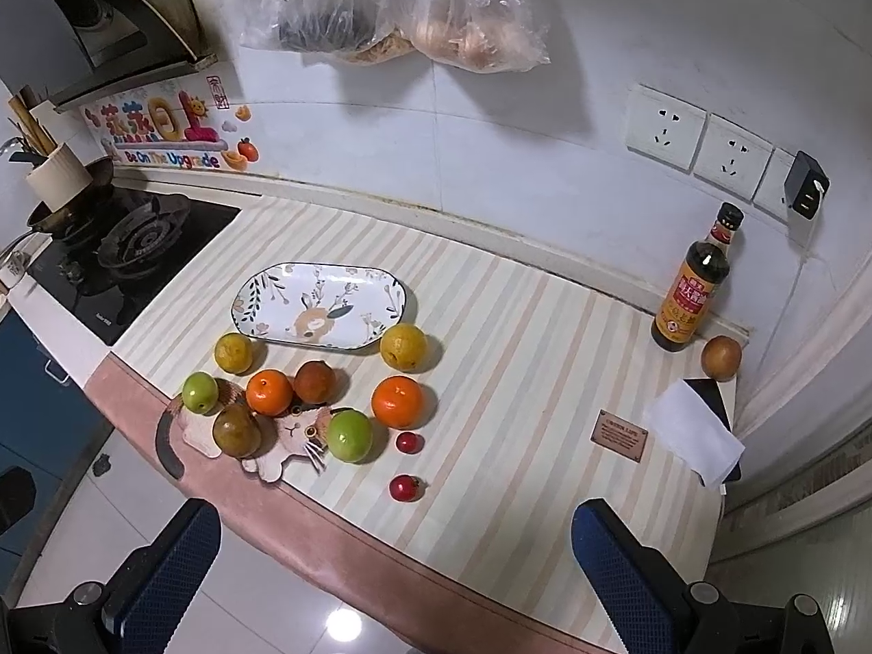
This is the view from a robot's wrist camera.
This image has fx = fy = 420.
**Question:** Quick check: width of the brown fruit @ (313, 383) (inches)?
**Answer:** 2.1 in

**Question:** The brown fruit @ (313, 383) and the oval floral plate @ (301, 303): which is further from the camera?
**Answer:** the oval floral plate

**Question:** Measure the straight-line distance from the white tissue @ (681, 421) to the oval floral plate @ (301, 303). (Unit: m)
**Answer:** 0.591 m

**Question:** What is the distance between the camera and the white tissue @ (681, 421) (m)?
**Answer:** 0.477 m

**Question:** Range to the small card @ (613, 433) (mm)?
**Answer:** 495 mm

